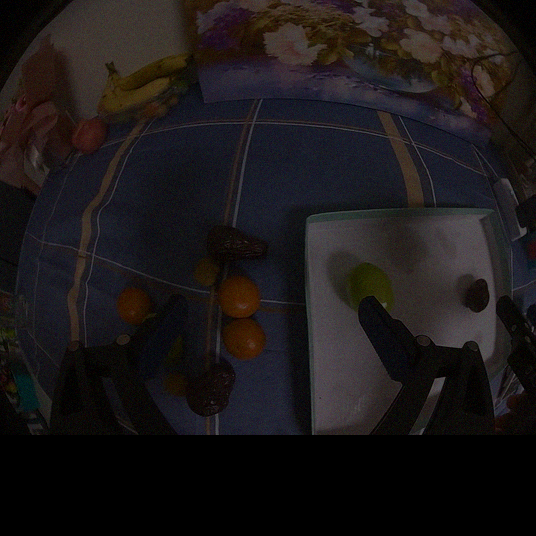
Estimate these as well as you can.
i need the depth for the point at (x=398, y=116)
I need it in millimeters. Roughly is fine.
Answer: 250 millimeters
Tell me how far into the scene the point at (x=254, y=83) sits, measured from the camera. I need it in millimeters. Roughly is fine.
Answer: 250 millimeters
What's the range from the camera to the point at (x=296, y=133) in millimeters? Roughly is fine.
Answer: 234 millimeters
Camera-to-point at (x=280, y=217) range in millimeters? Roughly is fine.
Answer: 197 millimeters
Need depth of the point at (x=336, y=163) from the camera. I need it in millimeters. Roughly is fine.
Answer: 213 millimeters
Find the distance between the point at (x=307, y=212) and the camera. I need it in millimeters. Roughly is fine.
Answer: 197 millimeters
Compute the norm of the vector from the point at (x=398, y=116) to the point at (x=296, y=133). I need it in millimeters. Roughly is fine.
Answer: 193 millimeters
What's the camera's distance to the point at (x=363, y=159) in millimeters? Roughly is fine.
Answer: 213 millimeters
